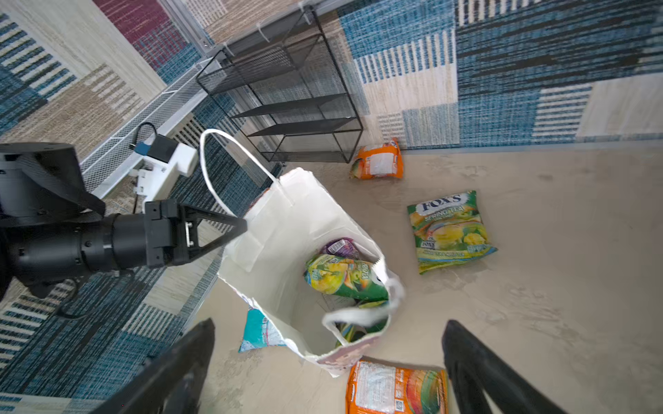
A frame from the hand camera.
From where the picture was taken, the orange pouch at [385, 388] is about 35.2 cm away.
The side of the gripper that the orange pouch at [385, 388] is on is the right.
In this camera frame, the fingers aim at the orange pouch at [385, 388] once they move down.
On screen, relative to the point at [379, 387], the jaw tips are higher.
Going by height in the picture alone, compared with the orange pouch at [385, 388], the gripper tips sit higher.
